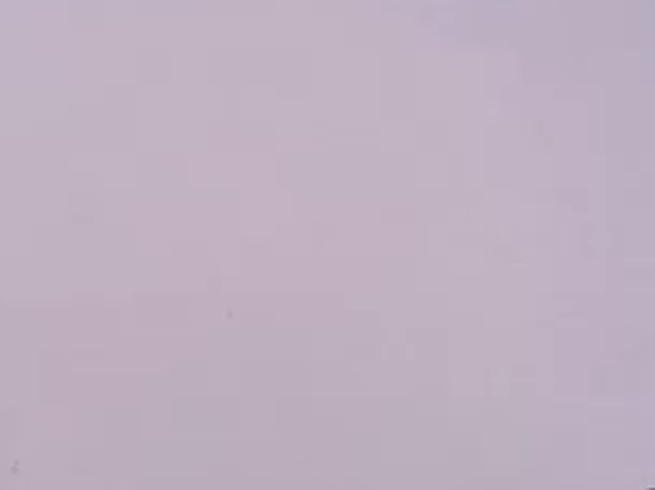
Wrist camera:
Question: What's the range from the camera to the spot at pixel <391, 406>? Measure in mm.
Answer: 224 mm

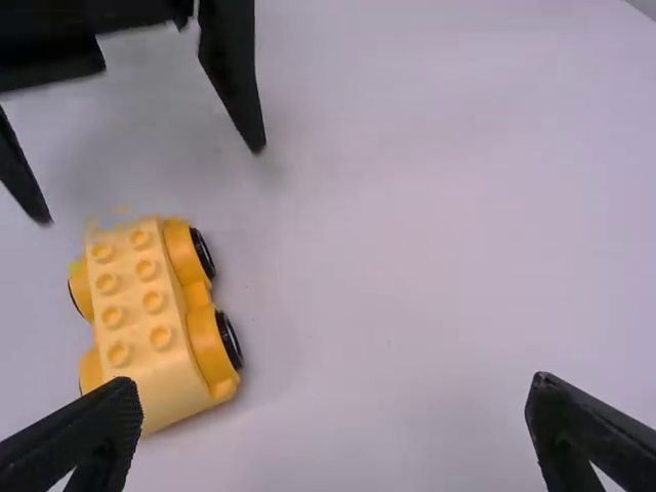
Question: What's the range from the camera to the spot at pixel <556, 186>? Measure in mm.
Answer: 234 mm

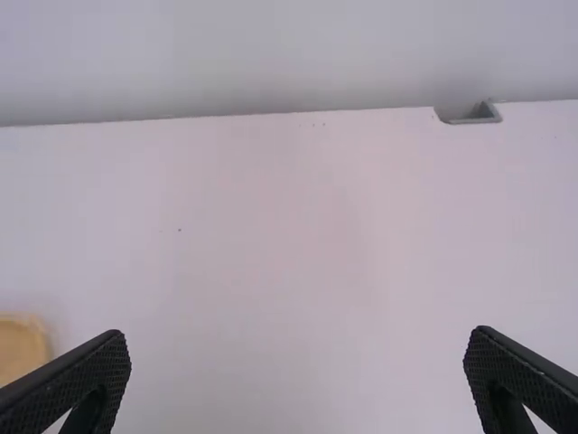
Question: What's the range from the camera to the spot at pixel <116, 35>? Measure in mm.
Answer: 297 mm

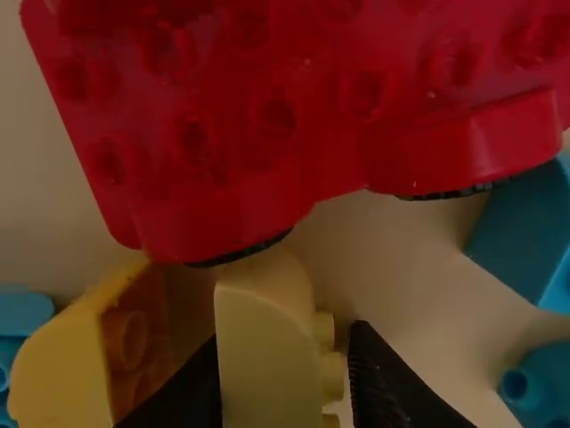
Question: What's the range from the camera to the spot at pixel <85, 74>? Measure in mm.
Answer: 63 mm

